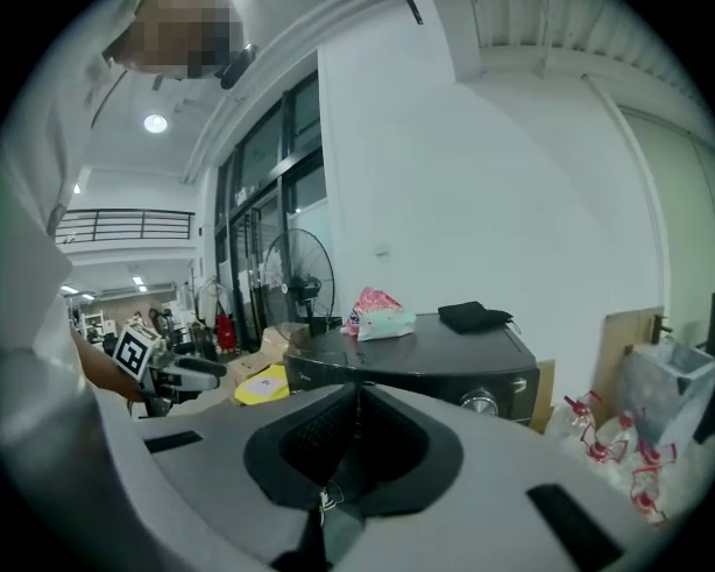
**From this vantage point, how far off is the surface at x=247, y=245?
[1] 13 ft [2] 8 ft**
2

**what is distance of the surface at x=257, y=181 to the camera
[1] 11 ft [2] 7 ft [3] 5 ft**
2

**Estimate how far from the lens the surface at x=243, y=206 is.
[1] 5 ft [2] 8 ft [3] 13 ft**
2

